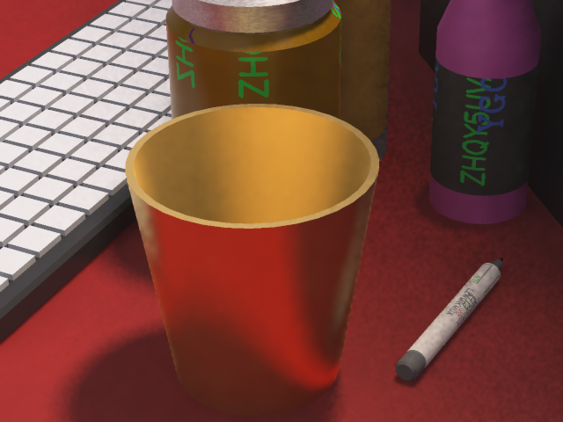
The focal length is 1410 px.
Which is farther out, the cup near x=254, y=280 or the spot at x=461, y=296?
The spot at x=461, y=296.

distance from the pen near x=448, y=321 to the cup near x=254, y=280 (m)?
0.111 meters.

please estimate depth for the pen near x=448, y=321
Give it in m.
0.561 meters.

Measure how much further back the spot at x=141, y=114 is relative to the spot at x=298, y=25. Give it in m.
0.140 meters.

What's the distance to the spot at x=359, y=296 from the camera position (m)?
0.592 meters.

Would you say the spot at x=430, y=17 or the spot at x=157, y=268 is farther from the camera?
The spot at x=430, y=17.

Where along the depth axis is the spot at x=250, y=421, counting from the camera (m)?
0.524 meters.

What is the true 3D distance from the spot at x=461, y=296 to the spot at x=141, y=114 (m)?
0.207 meters.

